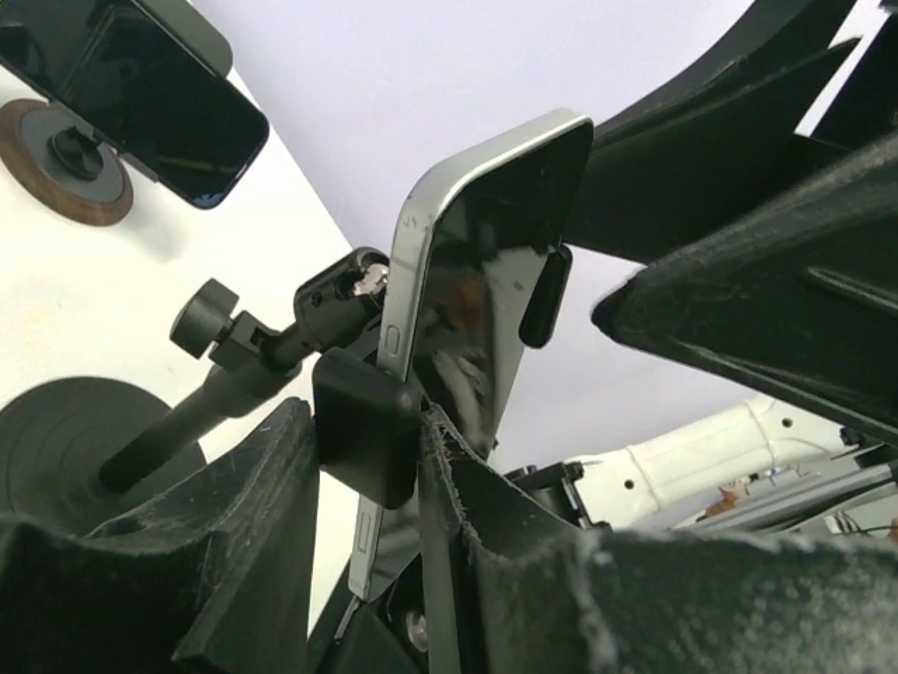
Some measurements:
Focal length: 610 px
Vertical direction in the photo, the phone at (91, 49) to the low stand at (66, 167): down.
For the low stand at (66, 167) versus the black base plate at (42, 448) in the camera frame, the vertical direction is up.
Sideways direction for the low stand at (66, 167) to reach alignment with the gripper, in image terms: right.
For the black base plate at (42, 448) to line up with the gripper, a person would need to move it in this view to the right.
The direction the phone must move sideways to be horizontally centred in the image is right.
